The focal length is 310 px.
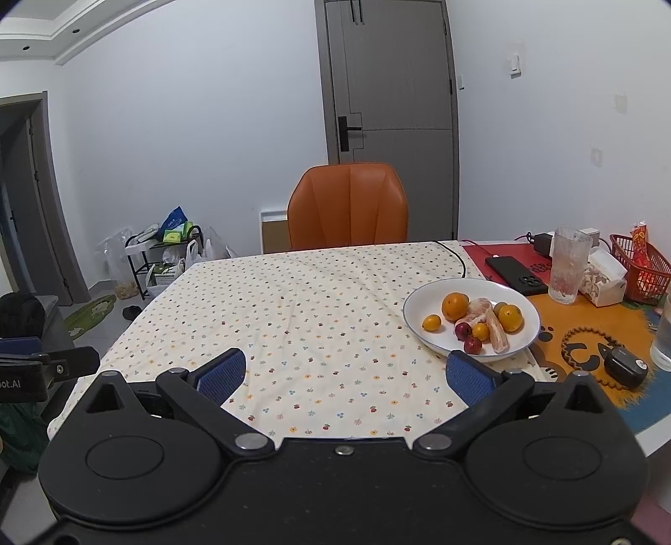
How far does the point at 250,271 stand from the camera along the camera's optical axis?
72.0cm

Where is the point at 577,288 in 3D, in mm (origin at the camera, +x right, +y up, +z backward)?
(426, -23, -457)

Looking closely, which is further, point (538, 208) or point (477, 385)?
point (538, 208)

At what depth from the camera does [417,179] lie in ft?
6.74

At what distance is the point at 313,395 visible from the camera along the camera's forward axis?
0.36m

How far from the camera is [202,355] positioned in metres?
0.45

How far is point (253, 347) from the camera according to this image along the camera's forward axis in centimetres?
45.9

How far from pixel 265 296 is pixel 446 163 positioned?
1.84 m

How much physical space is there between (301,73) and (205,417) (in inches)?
85.98

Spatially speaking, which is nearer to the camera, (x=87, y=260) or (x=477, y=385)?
(x=477, y=385)

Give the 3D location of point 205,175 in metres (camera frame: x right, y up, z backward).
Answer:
(-1.009, 0.728, -2.025)

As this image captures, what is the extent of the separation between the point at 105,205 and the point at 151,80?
113.1cm

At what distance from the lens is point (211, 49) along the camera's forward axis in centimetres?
161.4

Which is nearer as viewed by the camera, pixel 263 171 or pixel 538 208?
pixel 538 208

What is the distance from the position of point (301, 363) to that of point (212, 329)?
0.19 metres

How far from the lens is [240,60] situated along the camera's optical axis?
1.67 meters

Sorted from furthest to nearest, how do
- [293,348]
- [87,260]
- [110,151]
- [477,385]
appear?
1. [87,260]
2. [110,151]
3. [293,348]
4. [477,385]

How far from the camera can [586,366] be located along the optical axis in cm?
33.5

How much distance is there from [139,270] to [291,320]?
2281 mm

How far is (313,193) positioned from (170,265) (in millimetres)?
1360

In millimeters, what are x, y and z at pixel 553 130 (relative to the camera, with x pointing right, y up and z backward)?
(768, 537, -865)

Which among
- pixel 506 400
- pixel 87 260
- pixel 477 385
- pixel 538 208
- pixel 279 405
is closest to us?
pixel 506 400

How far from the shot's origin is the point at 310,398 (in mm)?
359
